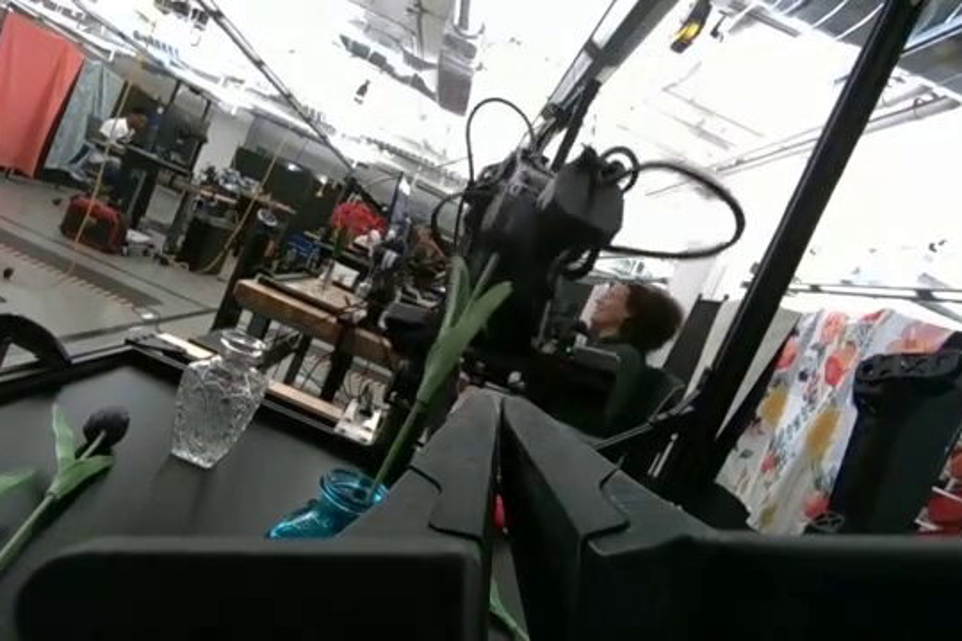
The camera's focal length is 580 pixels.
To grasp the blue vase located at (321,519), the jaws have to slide left.
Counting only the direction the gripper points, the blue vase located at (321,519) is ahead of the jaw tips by 7.4 in.
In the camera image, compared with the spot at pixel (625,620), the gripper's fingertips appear higher.
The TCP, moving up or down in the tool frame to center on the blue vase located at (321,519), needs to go 6.8 in down.
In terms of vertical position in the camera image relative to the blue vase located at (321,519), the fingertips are further up.
